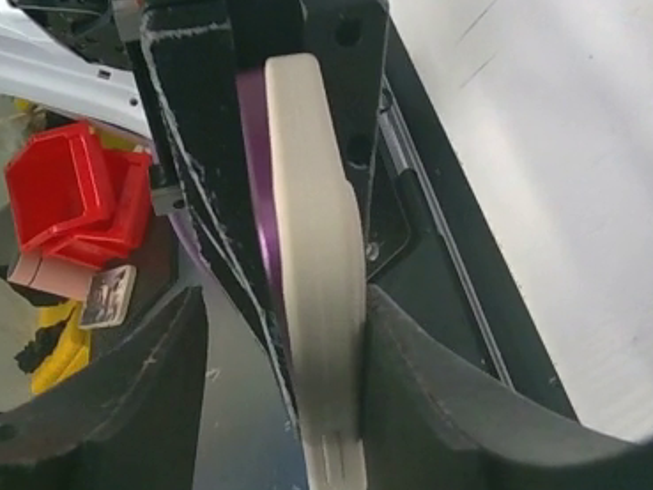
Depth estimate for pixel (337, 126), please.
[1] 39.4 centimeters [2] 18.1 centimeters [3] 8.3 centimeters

2

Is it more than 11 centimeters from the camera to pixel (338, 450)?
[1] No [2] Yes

2

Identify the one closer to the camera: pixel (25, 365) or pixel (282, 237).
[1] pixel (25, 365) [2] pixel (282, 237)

2

